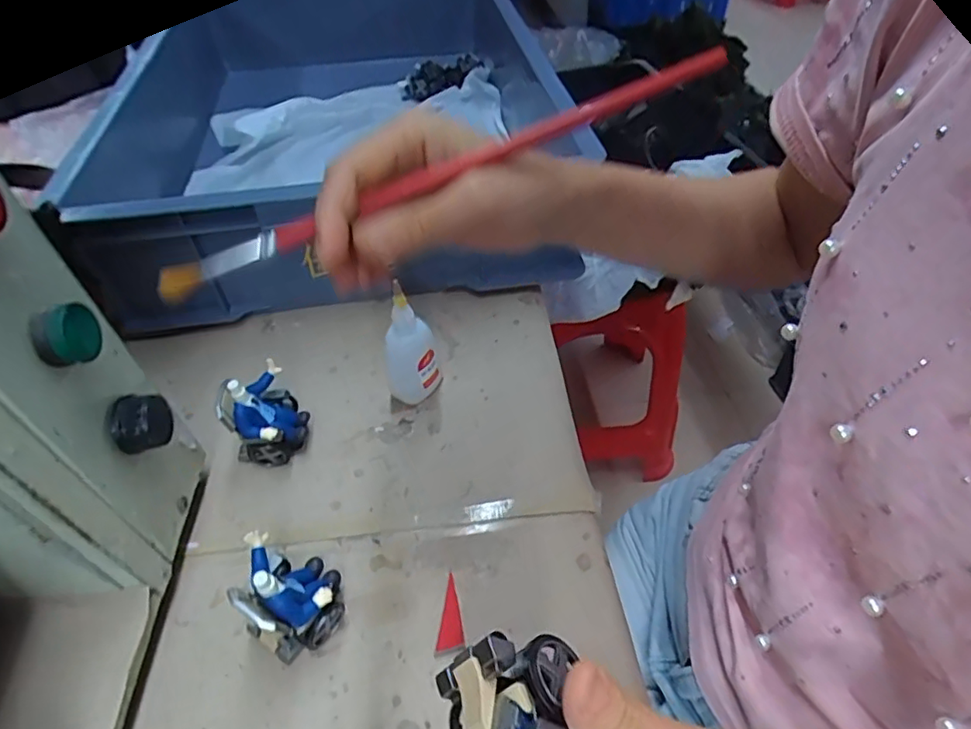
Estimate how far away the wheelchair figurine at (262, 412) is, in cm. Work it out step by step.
Edge pixels: (235, 378), (279, 466)
True size across the line of sight ≈ 6.6 cm
Size in pixels = √((279 − 235)² + (466 − 378)²) = 98 px
Focal length ≈ 570 px
Depth = focal length × true size ÷ size in pixels = 570 × 6.6 ÷ 98 = 38.4 cm
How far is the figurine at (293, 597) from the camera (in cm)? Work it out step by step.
Edge pixels: (227, 589), (332, 634)
True size across the line of sight ≈ 6.2 cm
Size in pixels = √((332 − 227)² + (634 − 589)²) = 114 px
Depth = focal length × true size ÷ size in pixels = 570 × 6.2 ÷ 114 = 31.0 cm
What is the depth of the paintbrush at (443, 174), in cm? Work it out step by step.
Edge pixels: (156, 291), (727, 59)
True size across the line of sight ≈ 26.7 cm
Size in pixels = √((727 − 156)² + (291 − 59)²) = 616 px
Depth = focal length × true size ÷ size in pixels = 570 × 26.7 ÷ 616 = 24.7 cm
